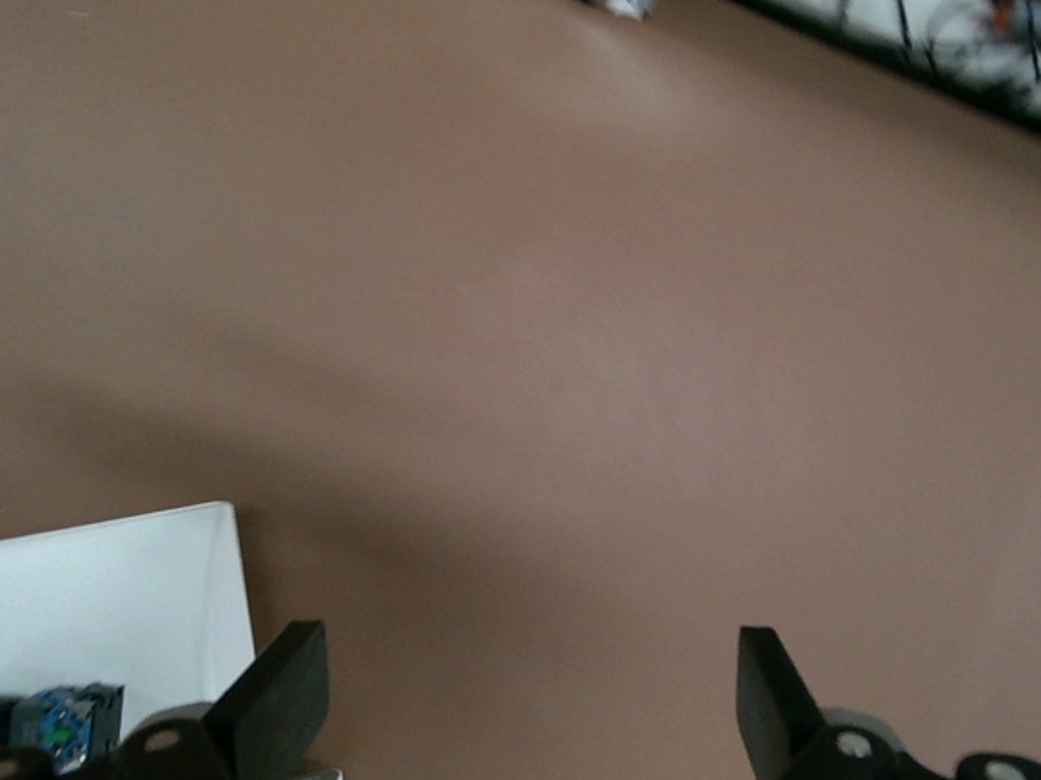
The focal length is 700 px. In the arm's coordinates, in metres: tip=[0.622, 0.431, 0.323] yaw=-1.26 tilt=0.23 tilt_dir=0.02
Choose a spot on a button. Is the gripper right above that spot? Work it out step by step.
Button: at (57, 724)
Going straight down, the gripper lands at: (534, 522)
Offset right in the picture ~ -0.263 m
Offset up in the picture ~ -0.099 m
Picture right, in the arm's axes = (cos(yaw), sin(yaw)) = (cos(-1.26), sin(-1.26)) = (0.306, -0.952)
Picture up, in the arm's axes = (-sin(yaw), cos(yaw)) = (0.952, 0.306)
Move = offset right * picture right + offset up * picture up = -0.263 * (0.306, -0.952) + (-0.099) * (0.952, 0.306) = (-0.175, 0.220) m
Target = tip + move = (0.622, 0.431) + (-0.175, 0.220) = (0.447, 0.651) m
Length of the move = sqrt((-0.175)**2 + 0.220**2) = 0.281 m
Lined up (within 0.02 m)? 0.281 >= 0.02, so no
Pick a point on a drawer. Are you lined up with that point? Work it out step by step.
Drawer: at (126, 603)
Going straight down, the gripper lands at: (534, 522)
Offset right in the picture ~ -0.239 m
Offset up in the picture ~ -0.038 m
Picture right, in the arm's axes = (cos(yaw), sin(yaw)) = (cos(-1.26), sin(-1.26)) = (0.306, -0.952)
Picture up, in the arm's axes = (-sin(yaw), cos(yaw)) = (0.952, 0.306)
Move = offset right * picture right + offset up * picture up = -0.239 * (0.306, -0.952) + (-0.038) * (0.952, 0.306) = (-0.109, 0.216) m
Target = tip + move = (0.622, 0.431) + (-0.109, 0.216) = (0.513, 0.647) m
Length of the move = sqrt((-0.109)**2 + 0.216**2) = 0.242 m
Lined up (within 0.02 m)? 0.242 >= 0.02, so no
